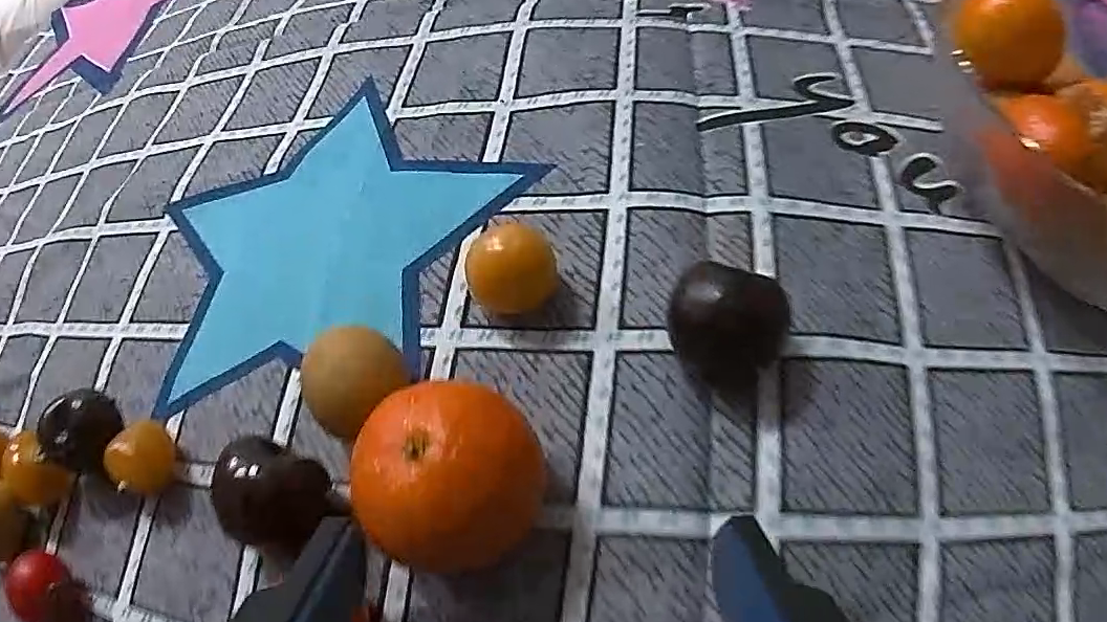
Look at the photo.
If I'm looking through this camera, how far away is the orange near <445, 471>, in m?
0.11
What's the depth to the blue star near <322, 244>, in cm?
18
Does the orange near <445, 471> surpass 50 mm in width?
Nope.
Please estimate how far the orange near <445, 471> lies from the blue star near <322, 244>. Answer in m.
0.10
